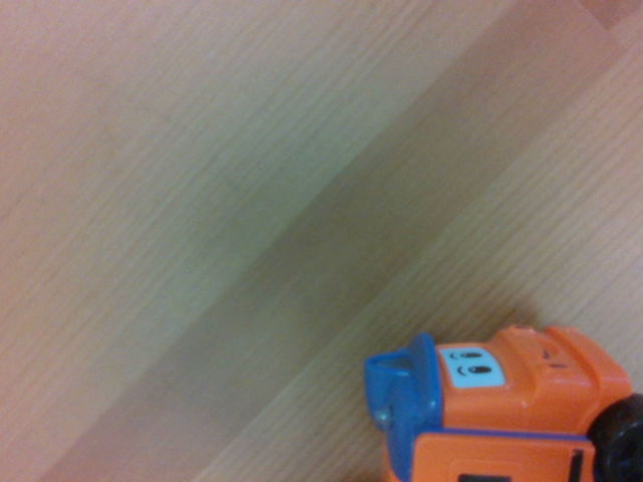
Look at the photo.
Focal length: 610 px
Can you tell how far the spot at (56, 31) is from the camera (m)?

0.141 m.

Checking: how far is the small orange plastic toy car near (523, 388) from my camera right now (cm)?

12.3 cm.

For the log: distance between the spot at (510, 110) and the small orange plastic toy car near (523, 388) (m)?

0.065 m.

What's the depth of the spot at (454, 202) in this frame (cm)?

15.0 cm.

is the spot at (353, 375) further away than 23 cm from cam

No.

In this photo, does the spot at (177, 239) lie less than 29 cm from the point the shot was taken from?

Yes.

